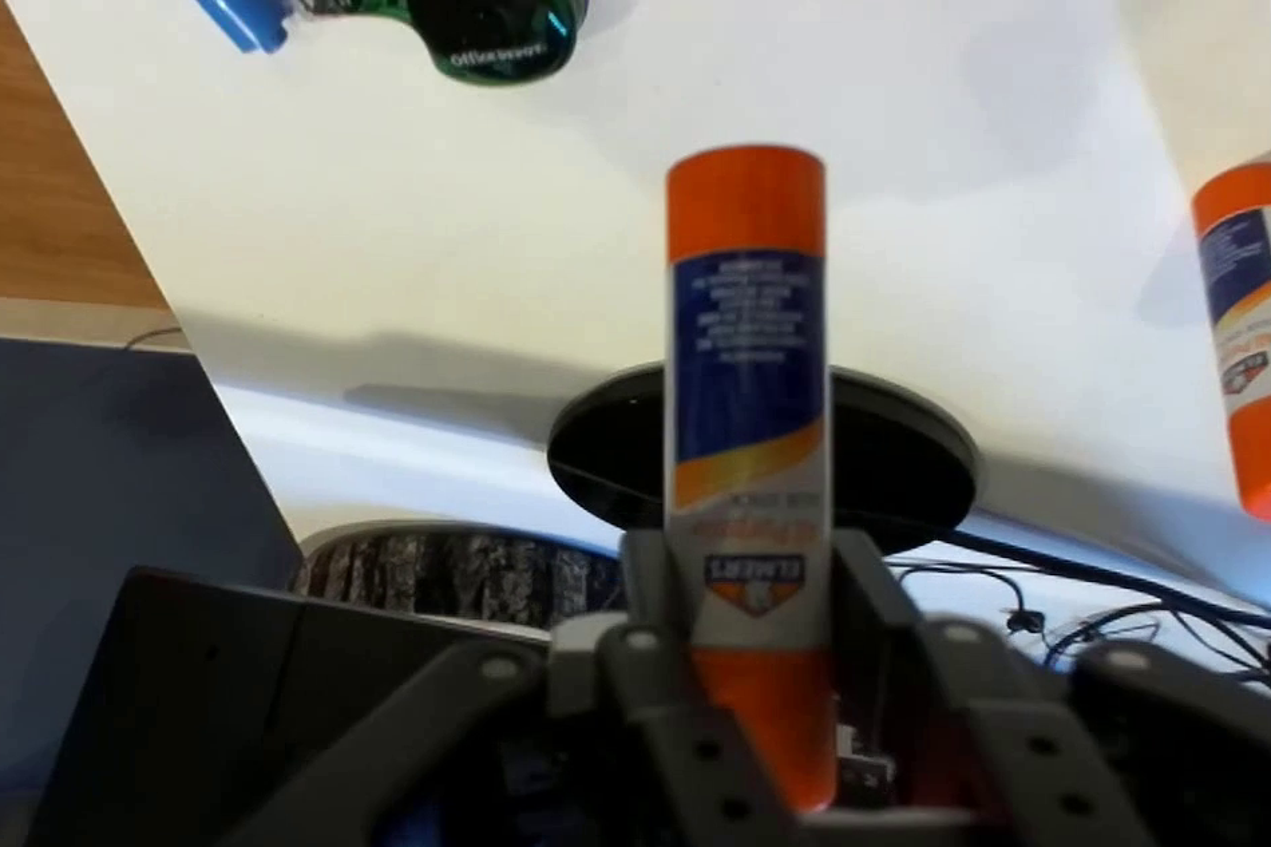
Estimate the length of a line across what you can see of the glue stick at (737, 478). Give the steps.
Actual size ≈ 2.6 cm
Opposite edges: (667, 480), (830, 477)
Size in the image = √((830 - 667)² + (480 - 477)²) = 163 px
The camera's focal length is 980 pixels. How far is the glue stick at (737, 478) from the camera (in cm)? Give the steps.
Depth = focal length · actual size / size in the image = 980 · 2.6 / 163 = 15.6 cm
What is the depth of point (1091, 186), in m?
0.312
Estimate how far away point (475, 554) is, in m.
0.614
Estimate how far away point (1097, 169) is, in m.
0.307
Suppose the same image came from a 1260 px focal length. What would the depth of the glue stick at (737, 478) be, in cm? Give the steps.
Depth = focal length · actual size / size in the image = 1260 · 2.6 / 163 = 20.1 cm
